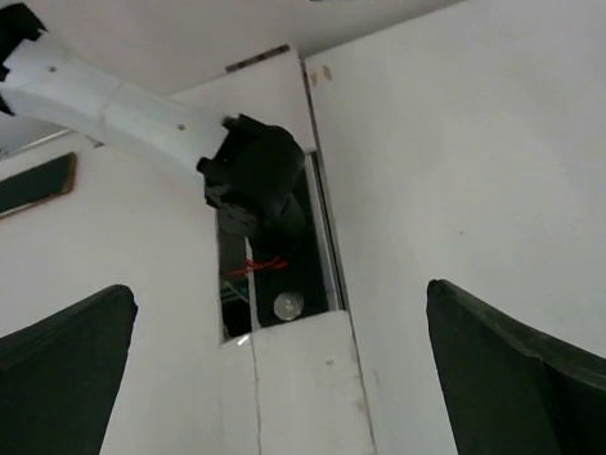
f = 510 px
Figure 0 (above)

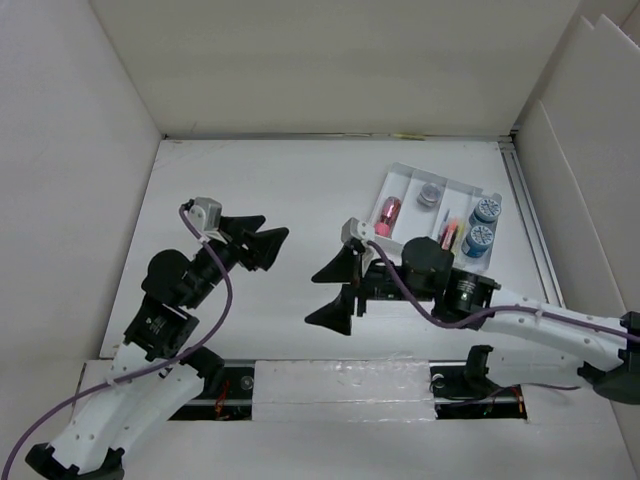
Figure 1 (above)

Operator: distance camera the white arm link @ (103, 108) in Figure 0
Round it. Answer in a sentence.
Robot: I'd say 0.42 m.
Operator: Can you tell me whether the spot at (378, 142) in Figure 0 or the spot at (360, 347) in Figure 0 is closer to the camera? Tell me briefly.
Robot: Closer: the spot at (360, 347) in Figure 0
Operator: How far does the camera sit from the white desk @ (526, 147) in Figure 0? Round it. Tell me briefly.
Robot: Maybe 0.50 m.
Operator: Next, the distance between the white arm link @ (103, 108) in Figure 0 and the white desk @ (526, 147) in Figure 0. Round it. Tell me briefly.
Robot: roughly 0.39 m
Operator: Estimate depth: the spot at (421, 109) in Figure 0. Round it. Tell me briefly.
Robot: 0.57 m.
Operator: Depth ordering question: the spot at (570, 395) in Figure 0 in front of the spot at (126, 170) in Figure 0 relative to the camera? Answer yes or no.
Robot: Yes
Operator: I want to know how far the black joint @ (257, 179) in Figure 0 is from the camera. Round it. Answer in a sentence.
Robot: The camera is 0.42 m from the black joint @ (257, 179) in Figure 0.
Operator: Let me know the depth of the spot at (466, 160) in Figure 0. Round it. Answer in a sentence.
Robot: Its depth is about 0.51 m.
